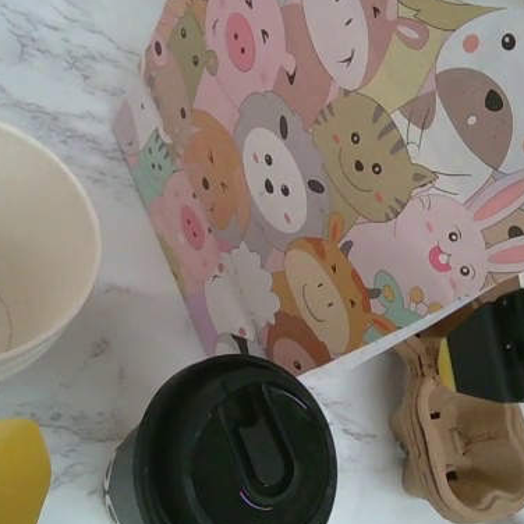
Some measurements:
### Which way should the camera pan to push the bag at (x=363, y=138) out of the frame as quickly as possible: left or right?
left

### If this photo were printed on thin paper and viewed from the front, which side would the bag at (x=363, y=138) be on, left or right?
right

